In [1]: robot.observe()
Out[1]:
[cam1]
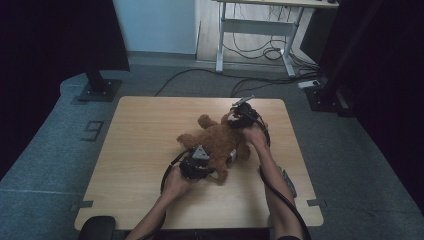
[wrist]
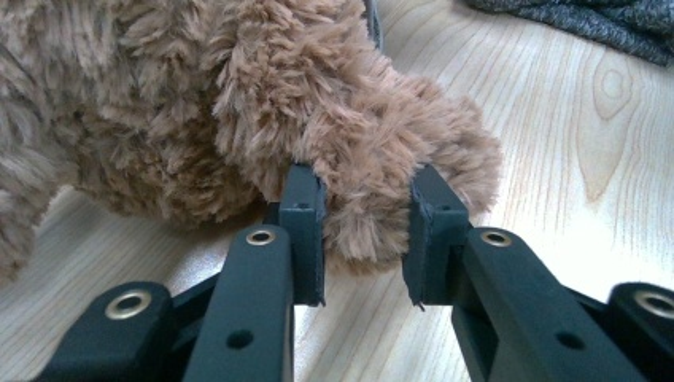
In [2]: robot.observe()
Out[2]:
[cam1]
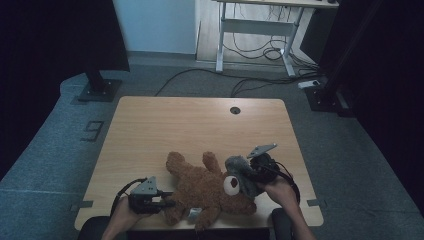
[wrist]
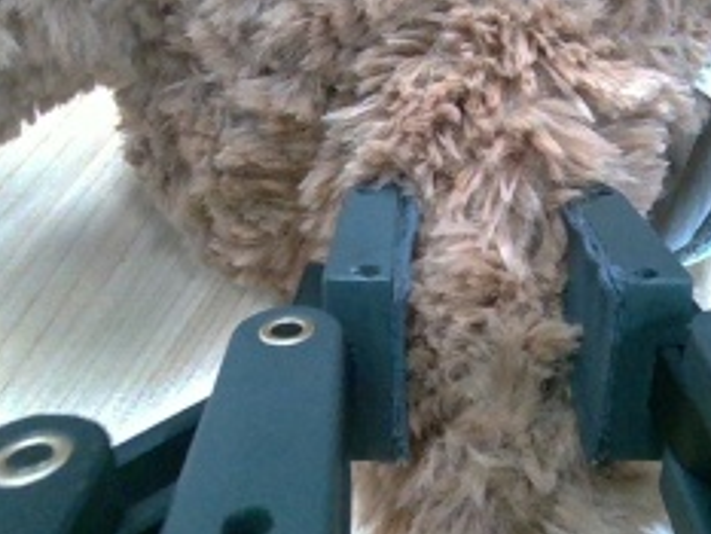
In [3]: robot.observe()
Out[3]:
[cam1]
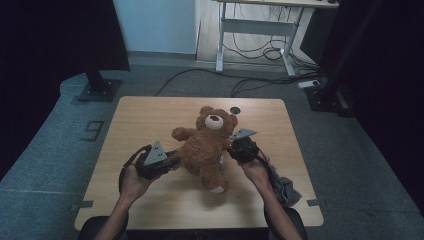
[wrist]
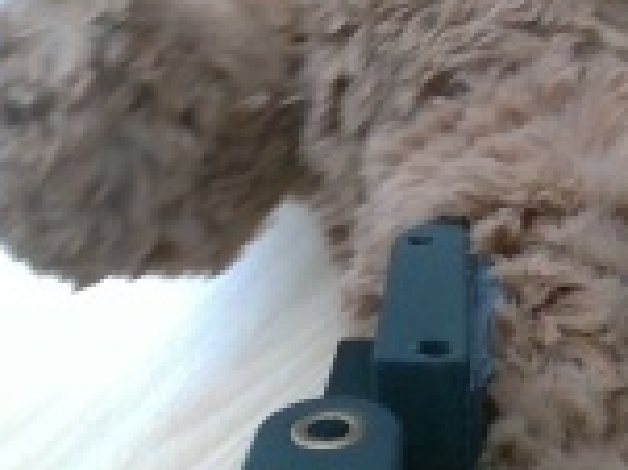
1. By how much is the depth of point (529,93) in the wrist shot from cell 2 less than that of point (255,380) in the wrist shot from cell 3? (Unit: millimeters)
196 mm
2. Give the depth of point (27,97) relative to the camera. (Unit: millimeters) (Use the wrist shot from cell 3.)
174 mm
